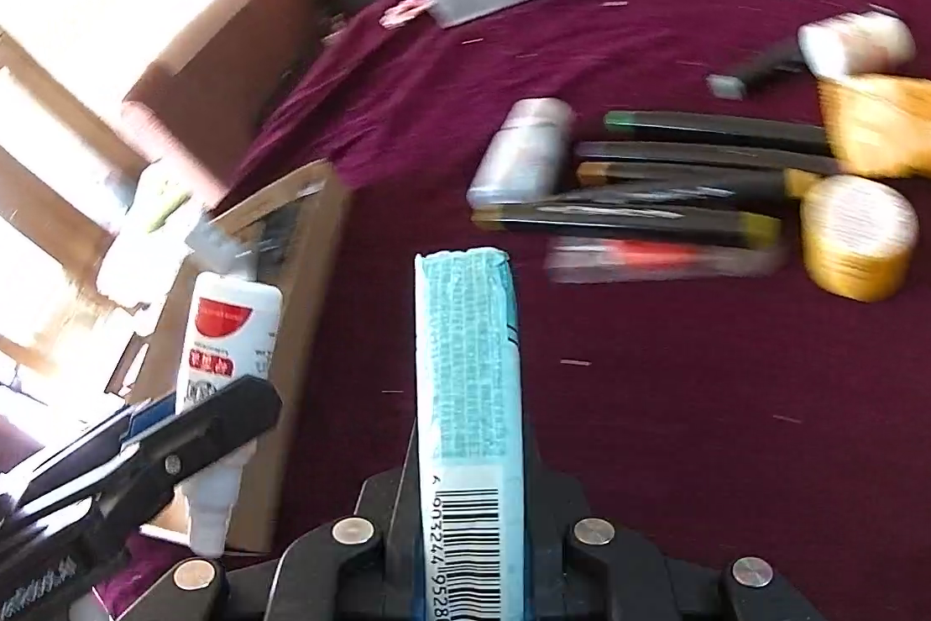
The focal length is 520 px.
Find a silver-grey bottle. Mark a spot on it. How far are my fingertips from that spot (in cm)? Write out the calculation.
Where the fingertips would meet: at (473, 447), depth ~ 12.9 cm
Silver-grey bottle: at (525, 147), depth ~ 28.2 cm
Ahead = object depth - fingertip depth = 28.2 - 12.9 = 15.3 cm
Right of the fingertips ~ 3.0 cm
Down from the fingertips ~ -12.5 cm
Total distance = sqrt(ahead**2 + right**2 + down**2) = sqrt(15.3**2 + 3.0**2 + (-12.5)**2) = 20.0 cm
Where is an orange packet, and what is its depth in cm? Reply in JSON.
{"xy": [890, 126], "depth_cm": 17.0}
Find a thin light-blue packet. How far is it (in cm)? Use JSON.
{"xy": [470, 407], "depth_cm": 8.2}
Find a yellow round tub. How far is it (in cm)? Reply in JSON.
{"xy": [860, 239], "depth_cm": 14.9}
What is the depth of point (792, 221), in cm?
20.3
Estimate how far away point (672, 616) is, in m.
0.06
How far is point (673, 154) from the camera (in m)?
0.24
